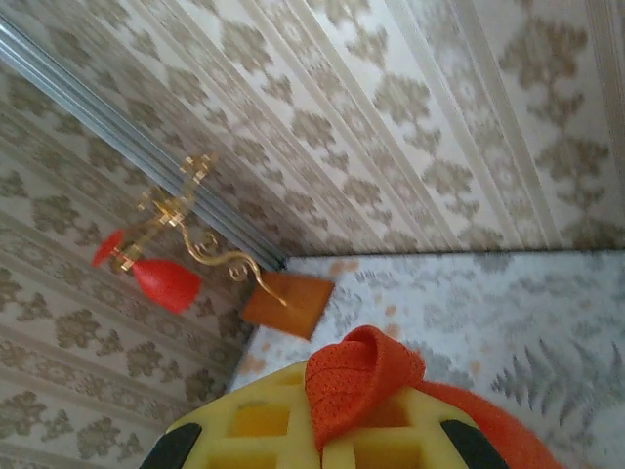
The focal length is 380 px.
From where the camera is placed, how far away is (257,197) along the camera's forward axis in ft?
2.45

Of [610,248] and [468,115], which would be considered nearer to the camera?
[468,115]

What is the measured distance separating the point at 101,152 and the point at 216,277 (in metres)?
0.33

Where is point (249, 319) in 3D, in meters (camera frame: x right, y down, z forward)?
(-0.142, 0.185, 0.821)

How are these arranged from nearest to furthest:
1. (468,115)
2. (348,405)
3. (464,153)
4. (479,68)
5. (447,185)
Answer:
(348,405)
(479,68)
(468,115)
(464,153)
(447,185)

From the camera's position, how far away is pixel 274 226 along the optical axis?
0.82 metres

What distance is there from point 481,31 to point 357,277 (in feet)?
1.55

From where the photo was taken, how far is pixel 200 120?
60.5cm

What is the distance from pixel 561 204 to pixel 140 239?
1.869 feet

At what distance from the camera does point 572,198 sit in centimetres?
45.4

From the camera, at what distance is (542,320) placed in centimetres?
48.3

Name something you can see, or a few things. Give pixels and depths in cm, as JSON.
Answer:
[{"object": "t-shirt", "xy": [363, 380], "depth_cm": 7.7}]

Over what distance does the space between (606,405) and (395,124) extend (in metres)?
0.38

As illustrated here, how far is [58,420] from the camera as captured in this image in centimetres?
60.8

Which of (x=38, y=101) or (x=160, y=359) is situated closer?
(x=38, y=101)

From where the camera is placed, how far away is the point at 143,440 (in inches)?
27.63

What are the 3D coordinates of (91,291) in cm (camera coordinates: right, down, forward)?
(-38.7, 9.9, 65.3)

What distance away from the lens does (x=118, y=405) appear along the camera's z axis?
67.5 centimetres
